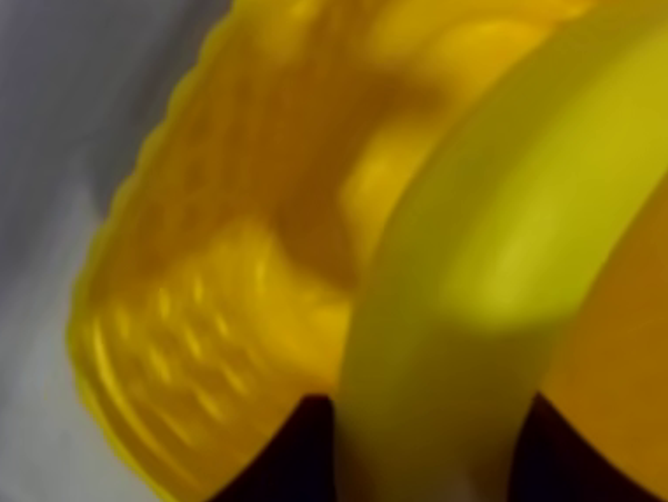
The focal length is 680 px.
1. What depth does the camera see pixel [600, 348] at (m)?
about 0.237 m
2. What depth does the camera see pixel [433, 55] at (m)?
about 0.252 m
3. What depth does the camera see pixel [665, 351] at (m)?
about 0.211 m
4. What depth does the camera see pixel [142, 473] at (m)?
about 0.182 m
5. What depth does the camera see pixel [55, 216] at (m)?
about 0.293 m
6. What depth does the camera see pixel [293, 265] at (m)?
about 0.260 m
